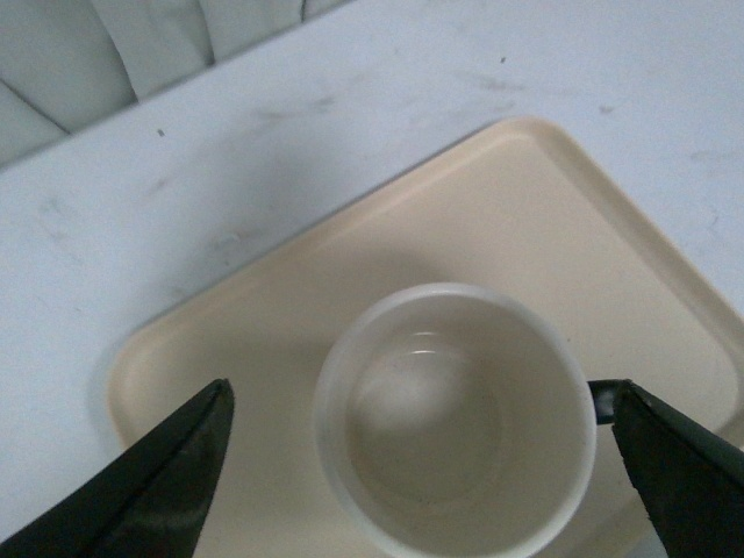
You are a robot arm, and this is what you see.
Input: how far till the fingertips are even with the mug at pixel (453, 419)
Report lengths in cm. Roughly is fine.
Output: 9
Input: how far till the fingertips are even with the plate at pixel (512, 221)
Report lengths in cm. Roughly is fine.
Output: 18
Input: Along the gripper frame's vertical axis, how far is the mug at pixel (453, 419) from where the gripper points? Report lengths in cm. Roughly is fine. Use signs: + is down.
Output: 11
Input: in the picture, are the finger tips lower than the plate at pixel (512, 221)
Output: yes
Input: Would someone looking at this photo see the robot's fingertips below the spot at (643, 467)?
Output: no
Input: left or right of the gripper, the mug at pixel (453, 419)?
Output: right
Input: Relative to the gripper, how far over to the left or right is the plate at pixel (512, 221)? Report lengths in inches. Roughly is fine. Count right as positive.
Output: 3
